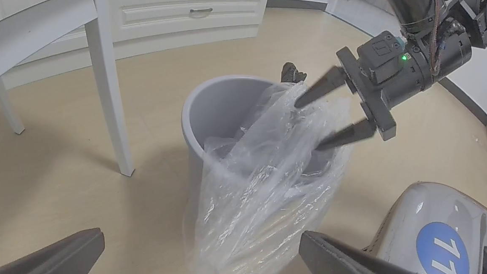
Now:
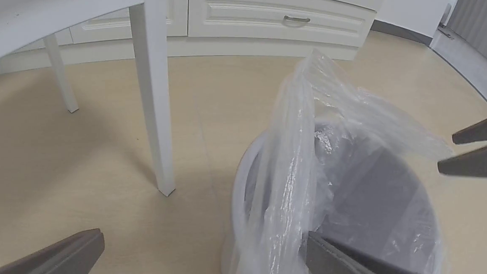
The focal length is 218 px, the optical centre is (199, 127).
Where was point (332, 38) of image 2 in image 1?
[234, 21]
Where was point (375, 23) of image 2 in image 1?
[269, 0]
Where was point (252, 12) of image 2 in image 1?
[162, 11]
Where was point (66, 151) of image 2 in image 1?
[27, 168]
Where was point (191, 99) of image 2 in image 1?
[125, 97]
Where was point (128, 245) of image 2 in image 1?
[112, 224]
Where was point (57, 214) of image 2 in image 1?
[39, 223]
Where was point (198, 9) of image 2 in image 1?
[115, 17]
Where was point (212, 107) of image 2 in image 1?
[145, 99]
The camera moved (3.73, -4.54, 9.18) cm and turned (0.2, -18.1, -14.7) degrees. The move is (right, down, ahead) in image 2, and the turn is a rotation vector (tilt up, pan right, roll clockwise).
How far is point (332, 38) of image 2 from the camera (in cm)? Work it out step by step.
Same point in image 1: (234, 21)
Lens distortion: too large to triangulate
Depth by eye ≈ 78.7 cm
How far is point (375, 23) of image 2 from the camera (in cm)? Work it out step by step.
Same point in image 1: (269, 0)
Lens distortion: too large to triangulate
Depth by eye ≈ 130.7 cm
